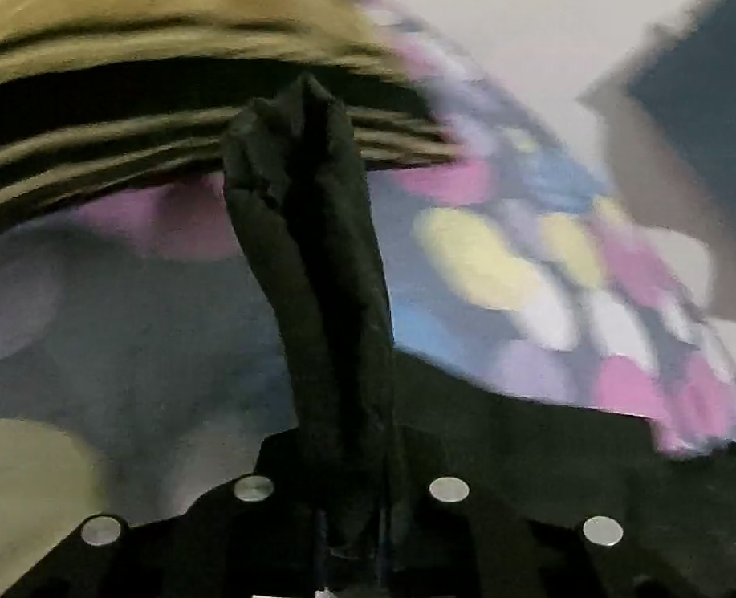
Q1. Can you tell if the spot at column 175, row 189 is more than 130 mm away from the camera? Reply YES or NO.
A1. YES.

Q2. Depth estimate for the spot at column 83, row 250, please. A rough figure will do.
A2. 19 cm, roughly.

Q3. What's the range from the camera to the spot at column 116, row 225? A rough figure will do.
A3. Its depth is about 21 cm.

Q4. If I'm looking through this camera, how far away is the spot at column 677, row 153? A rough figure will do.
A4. That's 67 cm.

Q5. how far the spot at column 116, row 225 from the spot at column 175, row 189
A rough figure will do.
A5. About 4 cm apart.

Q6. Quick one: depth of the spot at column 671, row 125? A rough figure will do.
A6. 59 cm, roughly.

